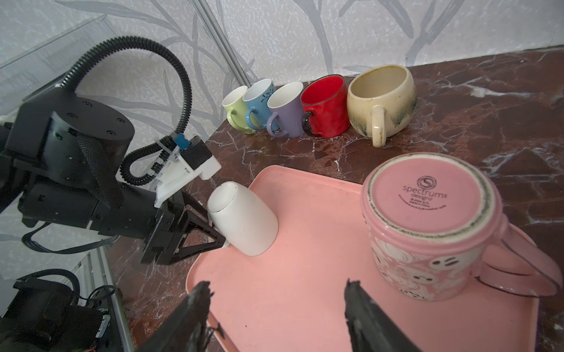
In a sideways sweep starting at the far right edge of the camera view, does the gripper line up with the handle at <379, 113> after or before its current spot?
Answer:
Before.
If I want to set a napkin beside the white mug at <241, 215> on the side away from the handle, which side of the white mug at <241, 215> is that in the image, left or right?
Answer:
Left.
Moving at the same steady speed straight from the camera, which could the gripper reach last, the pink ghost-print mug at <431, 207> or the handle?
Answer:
The handle.
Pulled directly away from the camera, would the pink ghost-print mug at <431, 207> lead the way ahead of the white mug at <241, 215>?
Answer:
No.
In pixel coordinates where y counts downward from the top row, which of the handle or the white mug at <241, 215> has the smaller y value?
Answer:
The handle.
